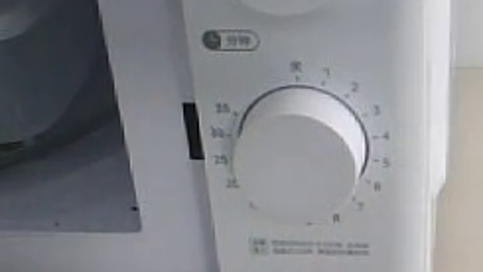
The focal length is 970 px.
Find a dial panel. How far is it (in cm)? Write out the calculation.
Position in the image: (302, 156)
Endpoints: (299, 87), (299, 223)
Apparent size = 223 - 87 = 136 px
Real size ~ 4.8 cm
Distance from the camera = focal length * real size / apparent size = 970 * 4.8 / 136 = 34.2 cm
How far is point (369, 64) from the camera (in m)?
0.313
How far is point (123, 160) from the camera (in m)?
0.454
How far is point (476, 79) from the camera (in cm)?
63.7
